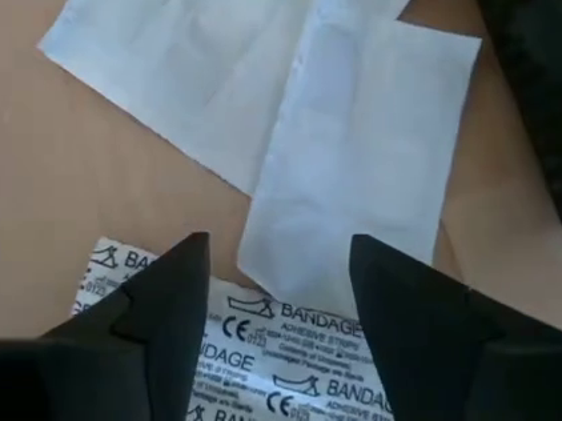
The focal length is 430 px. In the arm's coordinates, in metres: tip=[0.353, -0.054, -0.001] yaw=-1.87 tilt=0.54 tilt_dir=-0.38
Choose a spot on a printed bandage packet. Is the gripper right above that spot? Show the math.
Printed bandage packet: at (260, 328)
Spot straight below the gripper: (278, 253)
Gap right in the image ≈ -0.005 m
Gap up in the image ≈ -0.020 m
Image right, in the arm's axes = (cos(yaw), sin(yaw)) = (cos(-1.87), sin(-1.87)) = (-0.295, -0.956)
Image up, in the arm's axes = (-sin(yaw), cos(yaw)) = (0.956, -0.295)
Move = gap right × image right + gap up × image up = -0.005 × (-0.295, -0.956) + (-0.020) × (0.956, -0.295) = (-0.018, 0.011) m
Goal = tip + move = (0.353, -0.054) + (-0.018, 0.011) = (0.335, -0.043) m
Distance to move = √((-0.018)² + 0.011²) = 0.021 m
Lined up (within 0.02 m)? 0.021 ≥ 0.02, so no
